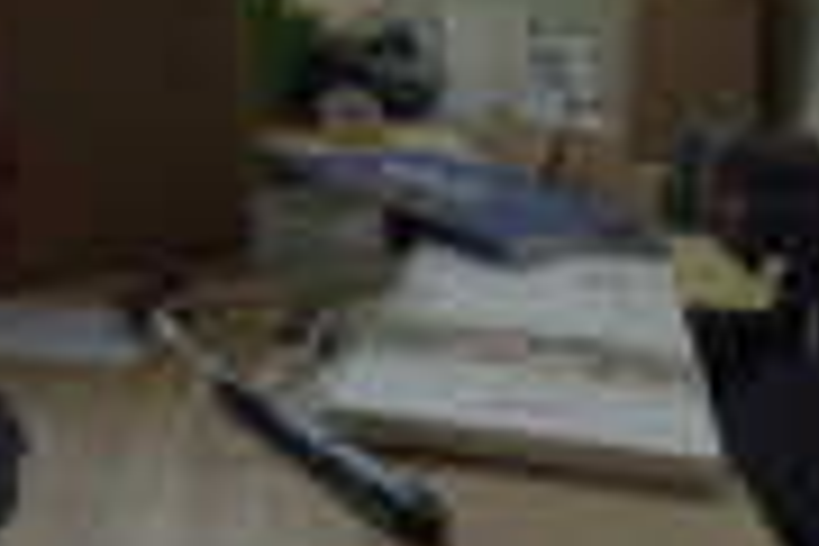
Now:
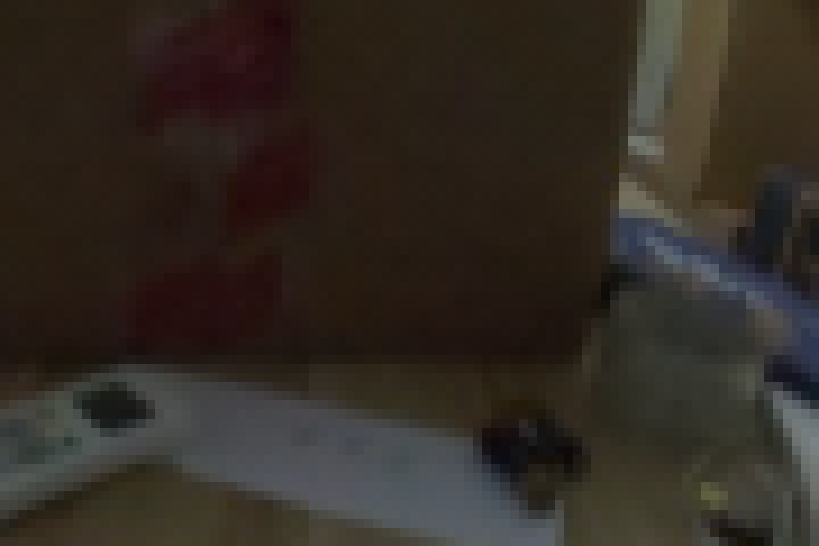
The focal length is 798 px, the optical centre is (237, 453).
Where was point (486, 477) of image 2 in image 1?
[118, 324]
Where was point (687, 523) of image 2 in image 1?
[253, 330]
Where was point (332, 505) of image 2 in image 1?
[4, 350]
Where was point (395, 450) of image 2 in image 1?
[66, 319]
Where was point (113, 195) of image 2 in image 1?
out of view
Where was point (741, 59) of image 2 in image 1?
[648, 18]
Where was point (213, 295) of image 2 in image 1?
out of view
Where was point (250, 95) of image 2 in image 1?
out of view
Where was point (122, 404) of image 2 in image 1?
out of view
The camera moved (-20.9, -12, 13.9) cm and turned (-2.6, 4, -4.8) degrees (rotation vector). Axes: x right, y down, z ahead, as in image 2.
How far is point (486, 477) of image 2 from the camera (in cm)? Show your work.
In image 1: (118, 324)
Lens distortion: too large to triangulate
Depth ≈ 34.0 cm
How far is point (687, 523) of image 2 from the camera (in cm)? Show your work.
In image 1: (253, 330)
Lens distortion: too large to triangulate
Depth ≈ 31.2 cm
